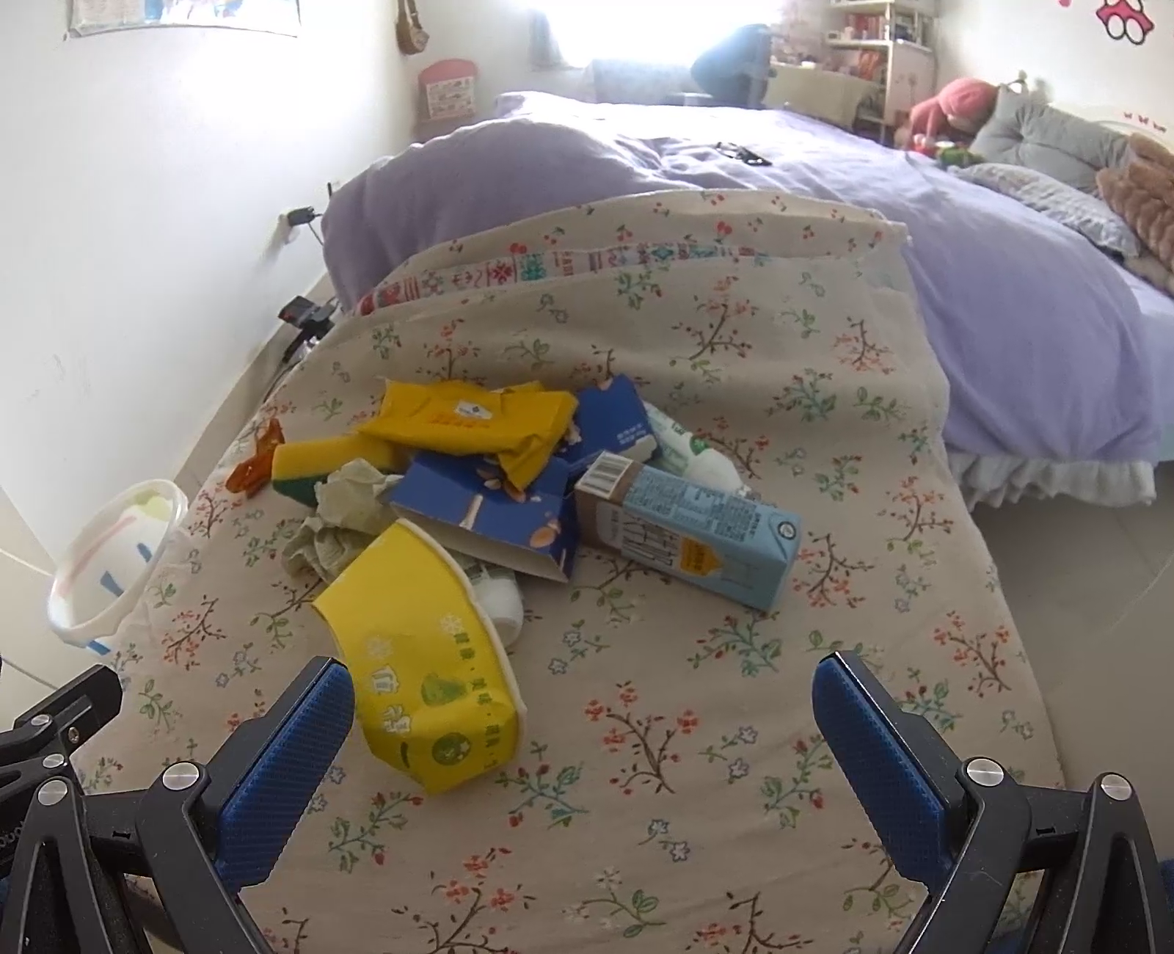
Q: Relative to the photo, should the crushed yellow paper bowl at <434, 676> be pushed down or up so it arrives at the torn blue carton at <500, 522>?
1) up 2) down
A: 1
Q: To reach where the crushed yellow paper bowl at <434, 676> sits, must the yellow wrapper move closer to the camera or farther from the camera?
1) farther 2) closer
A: 2
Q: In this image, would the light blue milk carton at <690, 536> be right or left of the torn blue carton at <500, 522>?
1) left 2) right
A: 2
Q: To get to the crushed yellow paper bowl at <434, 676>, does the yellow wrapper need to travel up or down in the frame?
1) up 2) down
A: 2
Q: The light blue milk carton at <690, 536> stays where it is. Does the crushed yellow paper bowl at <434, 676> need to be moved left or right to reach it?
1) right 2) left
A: 1
